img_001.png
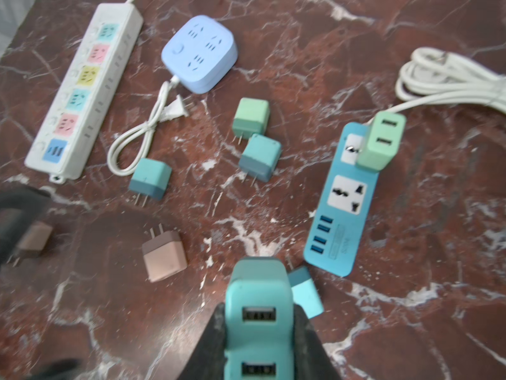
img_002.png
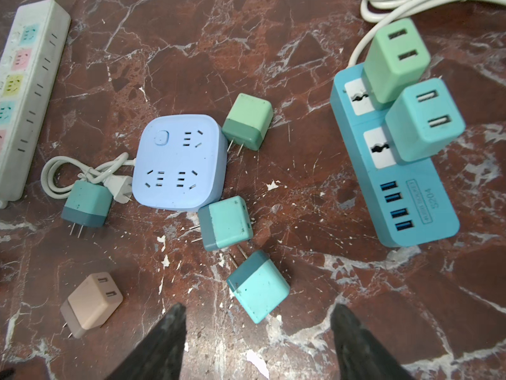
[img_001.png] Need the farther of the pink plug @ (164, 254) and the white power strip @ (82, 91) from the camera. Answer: The white power strip
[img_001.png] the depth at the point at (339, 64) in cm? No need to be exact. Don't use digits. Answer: Thirty-one centimetres
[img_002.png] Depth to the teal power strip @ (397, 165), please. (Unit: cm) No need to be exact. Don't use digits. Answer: Eighteen centimetres
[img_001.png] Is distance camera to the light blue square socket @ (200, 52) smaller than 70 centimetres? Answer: Yes
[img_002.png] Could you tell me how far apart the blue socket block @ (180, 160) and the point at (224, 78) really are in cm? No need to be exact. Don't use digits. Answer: Twelve centimetres
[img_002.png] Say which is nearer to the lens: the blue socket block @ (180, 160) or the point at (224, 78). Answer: The blue socket block @ (180, 160)
